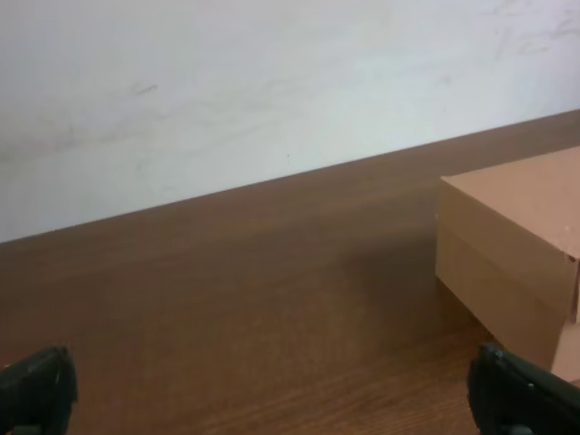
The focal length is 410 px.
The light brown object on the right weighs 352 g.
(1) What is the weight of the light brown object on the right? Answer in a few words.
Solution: 352 g
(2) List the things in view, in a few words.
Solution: Cardboard box, brown wooden surface, white wall, black gripper tips
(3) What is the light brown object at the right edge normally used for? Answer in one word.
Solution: Storage
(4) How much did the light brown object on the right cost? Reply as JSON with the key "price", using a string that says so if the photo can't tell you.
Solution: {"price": "can't tell from the photo"}
(5) Which is nearer to us in this shot, point (x=448, y=188) or point (x=328, y=101)?
Solution: Point (x=448, y=188)
